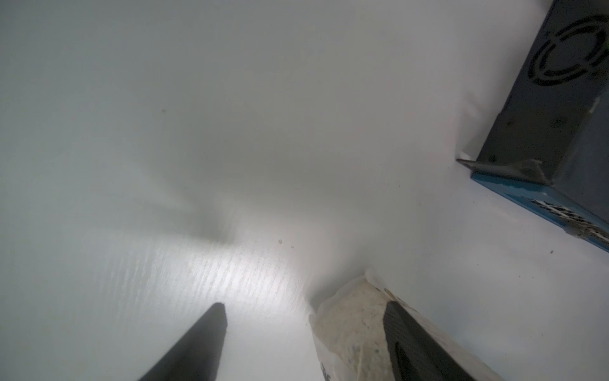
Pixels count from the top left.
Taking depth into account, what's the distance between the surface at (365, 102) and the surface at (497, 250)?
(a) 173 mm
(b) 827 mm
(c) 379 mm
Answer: (a)
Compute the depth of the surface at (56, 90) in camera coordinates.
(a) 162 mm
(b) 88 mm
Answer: (b)
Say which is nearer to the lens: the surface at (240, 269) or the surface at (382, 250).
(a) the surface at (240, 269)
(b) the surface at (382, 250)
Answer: (a)
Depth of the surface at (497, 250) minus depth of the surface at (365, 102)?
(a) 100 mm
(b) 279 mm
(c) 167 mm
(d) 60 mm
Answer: (d)
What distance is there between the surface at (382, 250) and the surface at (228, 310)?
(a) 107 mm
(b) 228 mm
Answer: (a)
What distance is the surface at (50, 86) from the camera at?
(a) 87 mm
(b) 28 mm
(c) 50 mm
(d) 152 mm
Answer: (a)
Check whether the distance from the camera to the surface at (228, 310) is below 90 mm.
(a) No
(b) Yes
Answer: (a)
